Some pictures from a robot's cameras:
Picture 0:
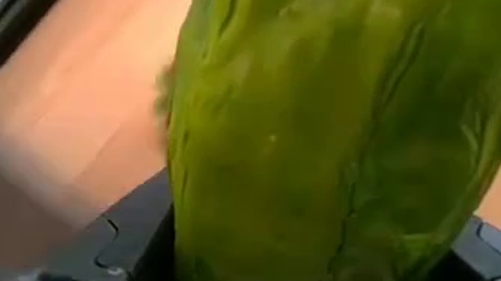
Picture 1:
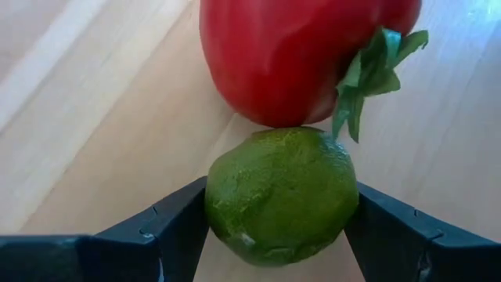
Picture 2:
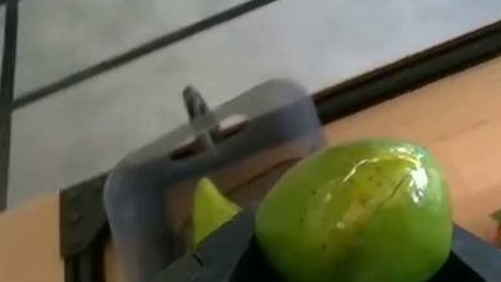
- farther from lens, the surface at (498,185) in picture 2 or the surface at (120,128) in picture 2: surface at (120,128) in picture 2
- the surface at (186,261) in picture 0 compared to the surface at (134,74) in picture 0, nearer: surface at (186,261) in picture 0
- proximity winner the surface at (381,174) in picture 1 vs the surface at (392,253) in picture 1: surface at (392,253) in picture 1
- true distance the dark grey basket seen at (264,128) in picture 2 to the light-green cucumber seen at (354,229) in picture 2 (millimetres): 212
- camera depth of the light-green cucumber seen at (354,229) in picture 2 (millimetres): 72
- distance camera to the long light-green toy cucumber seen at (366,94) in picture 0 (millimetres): 54
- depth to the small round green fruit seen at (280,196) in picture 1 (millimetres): 74
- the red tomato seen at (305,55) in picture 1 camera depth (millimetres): 67
